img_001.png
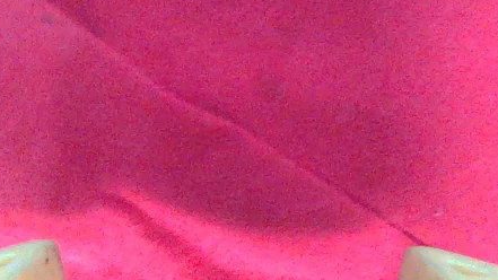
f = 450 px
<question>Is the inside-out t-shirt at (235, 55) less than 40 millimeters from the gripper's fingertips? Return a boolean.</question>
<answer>False</answer>
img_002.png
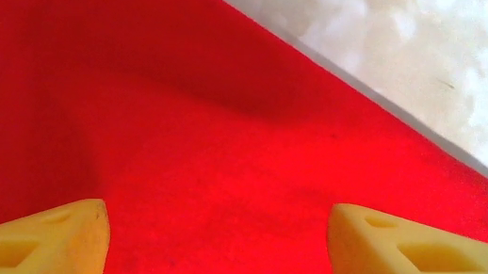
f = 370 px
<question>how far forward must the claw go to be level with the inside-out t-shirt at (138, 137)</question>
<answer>20 millimeters along the approach axis.</answer>
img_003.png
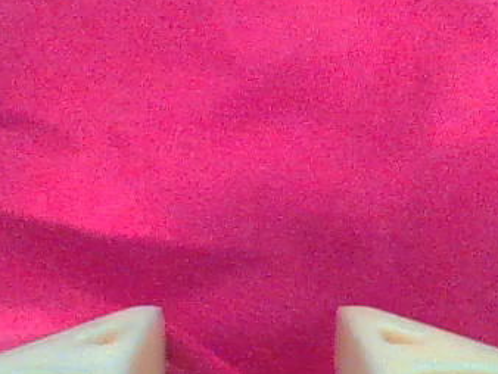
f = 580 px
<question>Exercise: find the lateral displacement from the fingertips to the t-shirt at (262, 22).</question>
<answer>Approximately 3 millimeters right.</answer>
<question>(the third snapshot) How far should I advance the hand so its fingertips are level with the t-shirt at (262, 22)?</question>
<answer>72 millimeters from the fingertips.</answer>
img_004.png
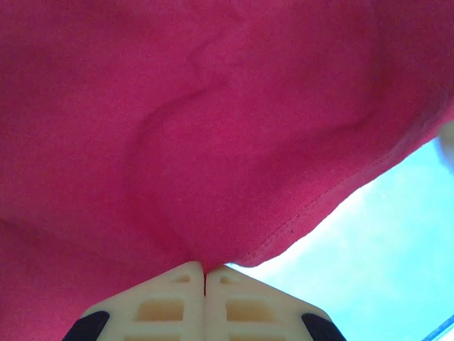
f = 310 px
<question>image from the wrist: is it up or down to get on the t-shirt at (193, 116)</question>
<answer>Up.</answer>
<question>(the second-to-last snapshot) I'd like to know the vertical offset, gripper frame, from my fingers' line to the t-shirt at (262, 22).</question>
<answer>About 30 millimeters up.</answer>
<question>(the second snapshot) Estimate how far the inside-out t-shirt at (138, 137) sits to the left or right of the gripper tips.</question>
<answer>Roughly 24 millimeters left for the inside-out t-shirt at (138, 137).</answer>
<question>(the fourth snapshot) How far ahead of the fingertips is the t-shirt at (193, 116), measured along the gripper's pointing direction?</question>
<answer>67 millimeters in the pointing direction.</answer>
